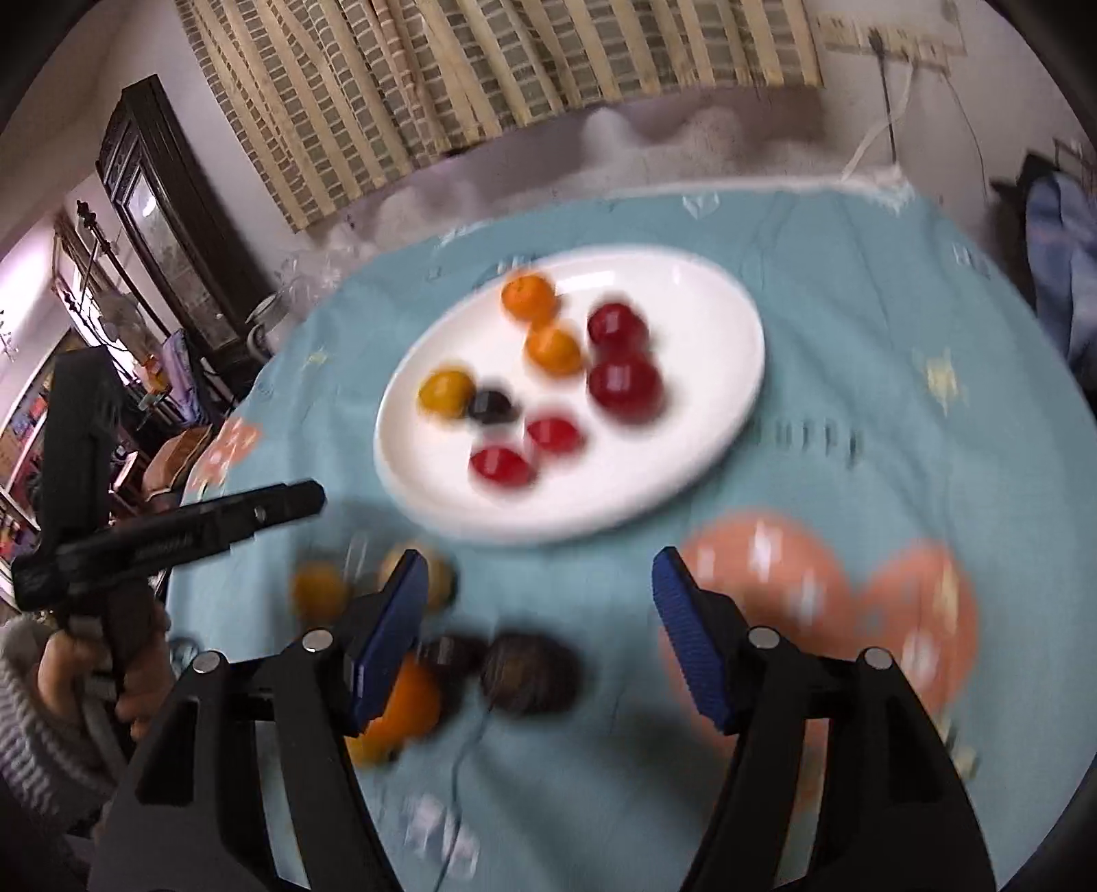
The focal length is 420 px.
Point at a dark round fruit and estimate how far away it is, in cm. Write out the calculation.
Pixel: (489, 407)
Edges: (468, 406), (514, 406)
Apparent size = 514 - 468 = 46 px
Real size ≈ 2.9 cm
Depth = focal length * real size / apparent size = 420 * 2.9 / 46 = 26.5 cm
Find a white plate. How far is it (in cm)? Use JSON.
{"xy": [703, 317], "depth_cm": 25.2}
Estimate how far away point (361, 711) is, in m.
0.061
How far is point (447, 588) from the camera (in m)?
0.204
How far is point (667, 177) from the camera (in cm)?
80.2
